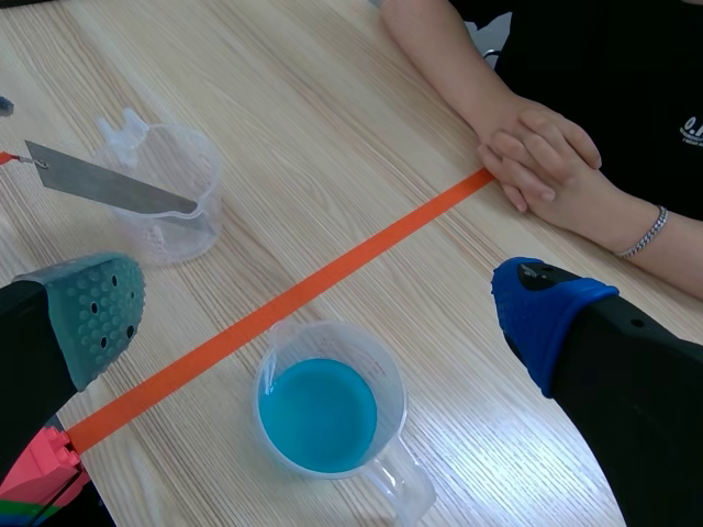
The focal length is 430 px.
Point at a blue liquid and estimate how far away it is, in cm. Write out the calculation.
Position in the image: (319, 411)
Edges: (271, 389), (371, 439)
Size in pixels = sqrt((371 - 271)^2 + (439 - 389)^2) = 112 px
Actual size: about 8.0 cm
Depth = focal length * actual size / size in pixels = 430 * 8.0 / 112 = 30.7 cm
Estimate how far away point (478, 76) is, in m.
0.521
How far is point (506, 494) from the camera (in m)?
0.326
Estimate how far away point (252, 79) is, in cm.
52.2
